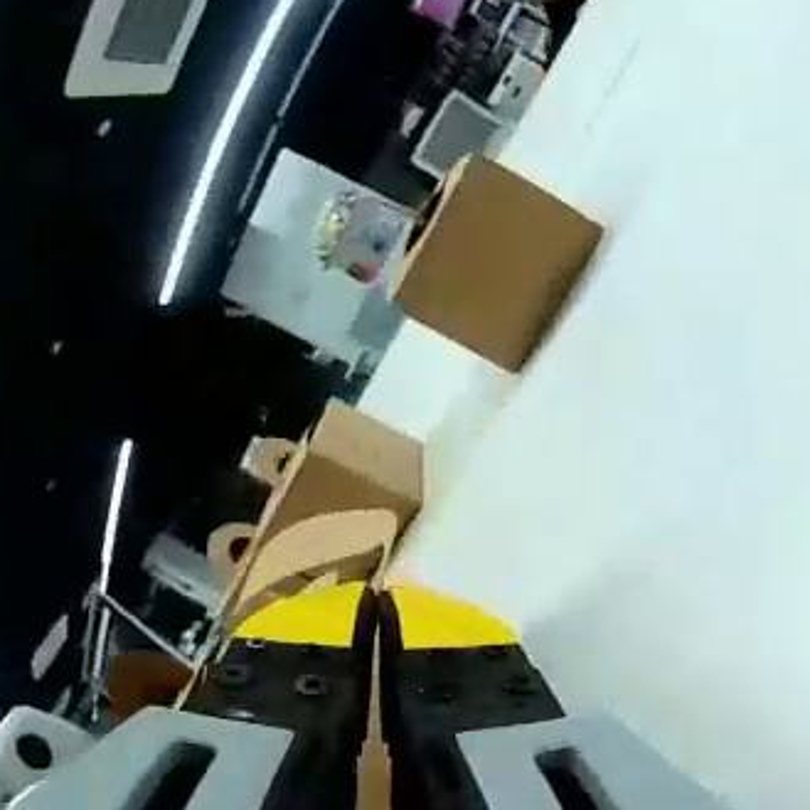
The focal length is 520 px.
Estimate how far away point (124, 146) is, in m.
2.640
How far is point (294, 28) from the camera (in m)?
4.059
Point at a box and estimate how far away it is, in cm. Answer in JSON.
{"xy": [498, 254], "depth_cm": 26.1}
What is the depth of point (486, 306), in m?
0.270
